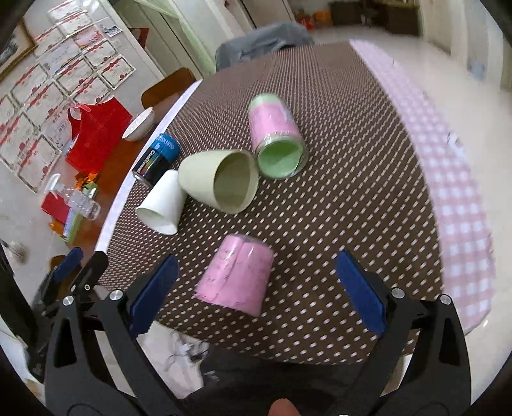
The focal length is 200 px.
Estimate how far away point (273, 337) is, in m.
0.17
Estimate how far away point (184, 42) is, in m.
1.68
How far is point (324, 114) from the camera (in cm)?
30.7
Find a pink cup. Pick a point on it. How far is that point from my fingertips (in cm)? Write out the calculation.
Where the fingertips would meet: pixel (258, 252), depth ≈ 12.9 cm
Pink cup: pixel (235, 275), depth ≈ 16.2 cm
Forward = object depth - fingertip depth = 16.2 - 12.9 = 3.3 cm
Right of the fingertips ≈ -2.0 cm
Down from the fingertips ≈ 3.0 cm
Distance = √(forward² + right² + down²) = √(3.3² + (-2.0)² + 3.0²) = 4.9 cm
